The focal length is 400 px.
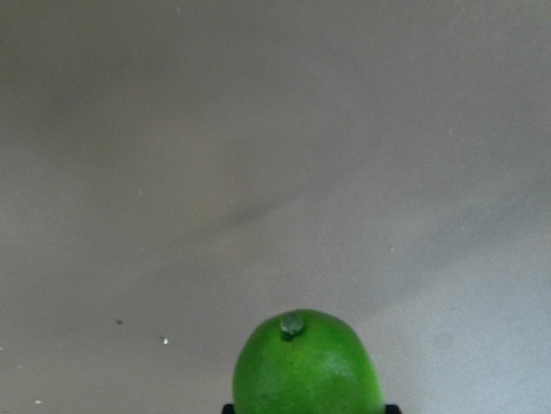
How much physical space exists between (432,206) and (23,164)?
17.4 cm

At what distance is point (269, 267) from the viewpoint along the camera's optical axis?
18.7 cm

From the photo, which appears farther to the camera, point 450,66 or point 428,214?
point 428,214

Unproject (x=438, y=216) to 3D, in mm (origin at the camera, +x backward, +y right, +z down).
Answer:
(-180, 73, 5)

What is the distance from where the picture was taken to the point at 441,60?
151 mm

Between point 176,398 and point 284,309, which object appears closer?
point 284,309

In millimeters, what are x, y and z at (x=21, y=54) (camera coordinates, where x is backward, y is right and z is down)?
(-144, -93, -55)

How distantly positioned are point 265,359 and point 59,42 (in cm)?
13.2

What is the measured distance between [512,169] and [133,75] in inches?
6.33

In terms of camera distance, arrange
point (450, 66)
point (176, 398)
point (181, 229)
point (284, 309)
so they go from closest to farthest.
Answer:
point (450, 66) < point (181, 229) < point (284, 309) < point (176, 398)

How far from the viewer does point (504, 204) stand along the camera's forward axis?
0.586 ft

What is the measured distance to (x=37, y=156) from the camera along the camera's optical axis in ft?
0.526

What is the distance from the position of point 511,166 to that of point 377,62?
0.076m

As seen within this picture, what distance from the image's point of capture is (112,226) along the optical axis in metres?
0.175

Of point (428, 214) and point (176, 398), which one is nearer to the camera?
point (428, 214)

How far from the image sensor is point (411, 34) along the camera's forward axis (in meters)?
0.147

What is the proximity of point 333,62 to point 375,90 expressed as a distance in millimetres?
20

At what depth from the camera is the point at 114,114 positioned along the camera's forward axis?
0.155 m

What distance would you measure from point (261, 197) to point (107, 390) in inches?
5.56

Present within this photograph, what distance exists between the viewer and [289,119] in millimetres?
158

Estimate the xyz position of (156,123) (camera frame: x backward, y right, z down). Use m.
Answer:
(-0.157, -0.047, -0.032)

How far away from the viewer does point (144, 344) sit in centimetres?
20.4

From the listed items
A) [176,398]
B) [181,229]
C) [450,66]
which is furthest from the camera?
[176,398]
